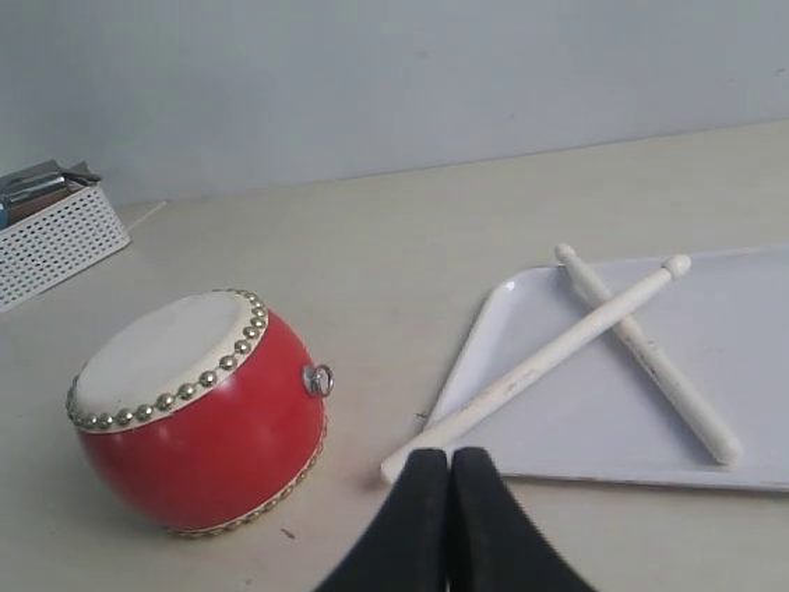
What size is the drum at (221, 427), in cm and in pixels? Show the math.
Physical size ~ 14.6 cm
Opposite edges: (123, 330), (287, 493)
Size in pixels = sqrt((287 - 123)**2 + (493 - 330)**2) = 231 px
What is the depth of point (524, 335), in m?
0.47
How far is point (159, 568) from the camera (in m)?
0.41
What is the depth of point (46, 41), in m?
0.94
